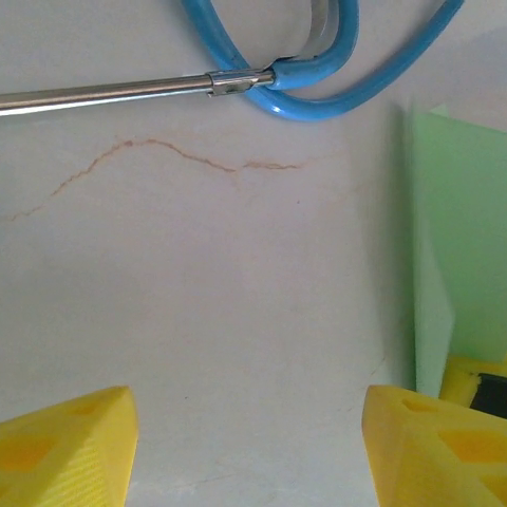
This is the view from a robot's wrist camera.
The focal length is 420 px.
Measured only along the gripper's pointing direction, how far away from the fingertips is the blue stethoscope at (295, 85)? 84mm more.
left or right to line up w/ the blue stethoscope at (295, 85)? Easy: right.
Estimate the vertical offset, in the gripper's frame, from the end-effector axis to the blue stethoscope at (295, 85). Around 62mm up, I think.
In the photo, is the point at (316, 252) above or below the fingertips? The point at (316, 252) appears above the fingertips in the photo.
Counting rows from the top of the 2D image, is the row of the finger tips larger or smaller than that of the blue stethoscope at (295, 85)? The row number is larger for the finger tips.
